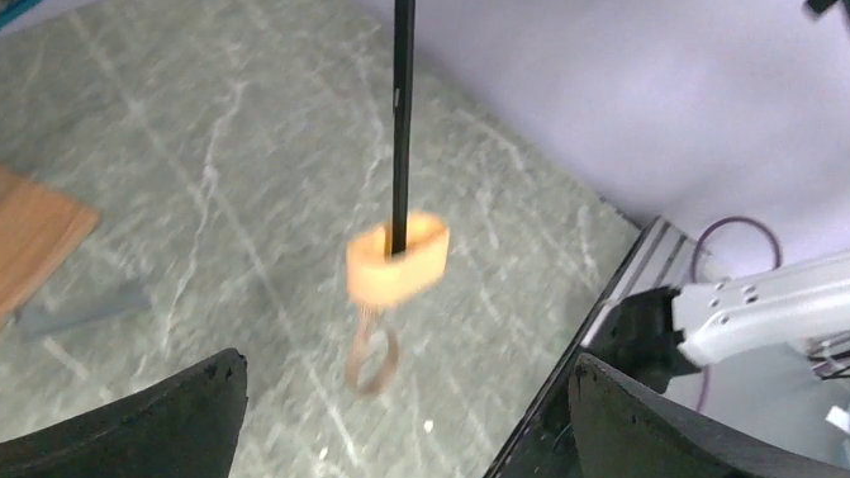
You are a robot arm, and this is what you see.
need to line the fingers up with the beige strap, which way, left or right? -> left
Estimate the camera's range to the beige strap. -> 54.6 centimetres
